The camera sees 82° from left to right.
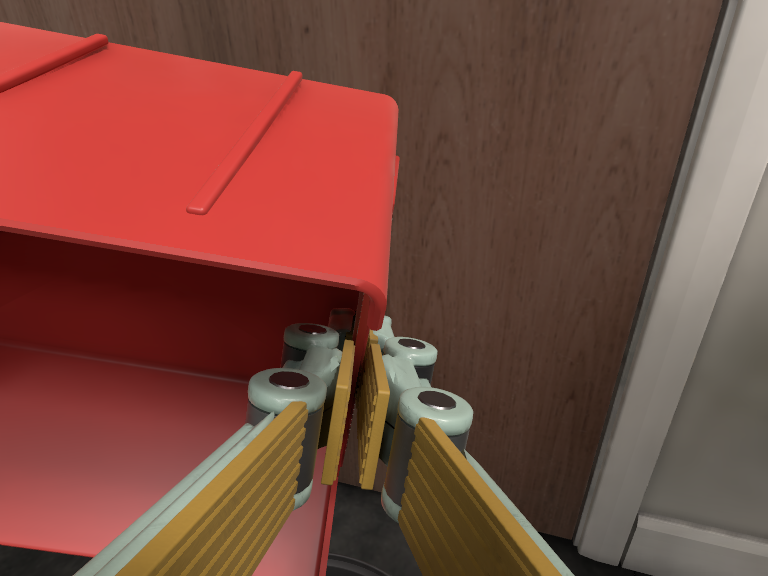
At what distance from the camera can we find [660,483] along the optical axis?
1.776 ft

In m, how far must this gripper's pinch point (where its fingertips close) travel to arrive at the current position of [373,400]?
0.071

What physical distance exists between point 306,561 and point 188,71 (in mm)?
220

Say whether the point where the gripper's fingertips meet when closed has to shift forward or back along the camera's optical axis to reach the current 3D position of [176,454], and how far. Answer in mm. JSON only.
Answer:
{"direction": "forward", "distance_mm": 47}

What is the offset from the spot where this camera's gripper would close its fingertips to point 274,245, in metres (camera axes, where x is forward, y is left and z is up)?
(-0.114, 0.008, 0.039)

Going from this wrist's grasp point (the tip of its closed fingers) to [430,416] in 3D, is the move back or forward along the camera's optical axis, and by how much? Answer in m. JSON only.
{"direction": "back", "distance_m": 0.083}

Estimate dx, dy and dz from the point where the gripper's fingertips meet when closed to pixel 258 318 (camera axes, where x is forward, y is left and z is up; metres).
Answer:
(0.047, 0.057, 0.014)

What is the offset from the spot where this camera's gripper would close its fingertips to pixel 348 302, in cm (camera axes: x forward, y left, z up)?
(3.4, 0.6, 2.3)

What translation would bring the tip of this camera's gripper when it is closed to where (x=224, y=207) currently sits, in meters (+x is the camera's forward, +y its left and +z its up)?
(-0.107, 0.020, 0.047)

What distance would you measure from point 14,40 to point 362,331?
148 mm

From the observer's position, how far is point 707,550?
0.548 m

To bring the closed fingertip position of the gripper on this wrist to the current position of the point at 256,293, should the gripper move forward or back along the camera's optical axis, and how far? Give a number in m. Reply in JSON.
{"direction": "forward", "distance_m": 0.035}

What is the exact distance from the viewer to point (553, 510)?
61.4 centimetres

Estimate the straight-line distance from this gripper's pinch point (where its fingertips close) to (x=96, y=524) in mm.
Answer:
154

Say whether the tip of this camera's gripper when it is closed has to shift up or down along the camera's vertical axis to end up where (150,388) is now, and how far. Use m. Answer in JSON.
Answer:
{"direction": "down", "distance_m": 0.031}

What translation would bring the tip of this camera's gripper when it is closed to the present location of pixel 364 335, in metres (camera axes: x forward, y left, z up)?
(-0.035, -0.005, 0.013)

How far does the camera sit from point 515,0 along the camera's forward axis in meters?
0.373

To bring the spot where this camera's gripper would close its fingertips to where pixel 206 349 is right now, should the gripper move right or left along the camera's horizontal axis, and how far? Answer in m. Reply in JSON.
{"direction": "left", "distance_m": 0.095}

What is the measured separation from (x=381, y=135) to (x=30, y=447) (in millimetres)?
252

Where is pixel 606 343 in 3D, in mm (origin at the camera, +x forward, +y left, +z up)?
(484, -244, -61)
